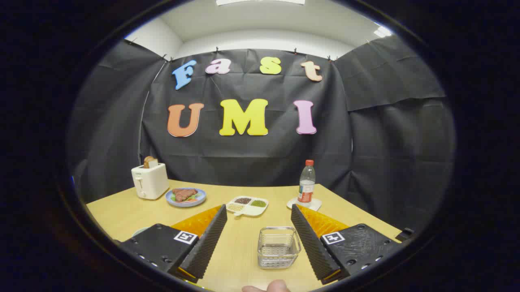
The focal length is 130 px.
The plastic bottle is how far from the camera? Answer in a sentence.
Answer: The plastic bottle sits about 18.5 in away.
